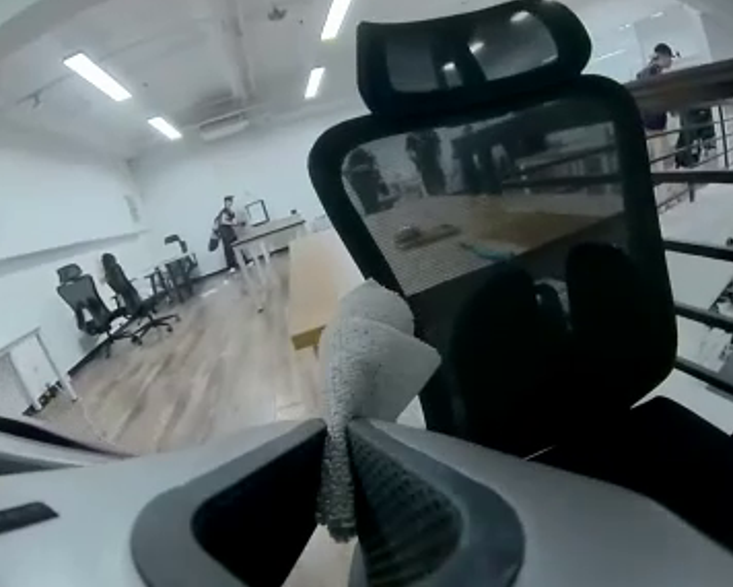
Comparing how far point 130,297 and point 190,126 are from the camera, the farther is point 190,126.
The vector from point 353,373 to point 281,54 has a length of 4.51 meters.
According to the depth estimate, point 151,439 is 1.43 meters from the camera.
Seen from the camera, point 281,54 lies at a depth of 3.23 meters.
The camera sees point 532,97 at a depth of 0.36 meters.
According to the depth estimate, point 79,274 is 2.72 meters from the camera.
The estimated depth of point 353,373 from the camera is 0.12 meters.
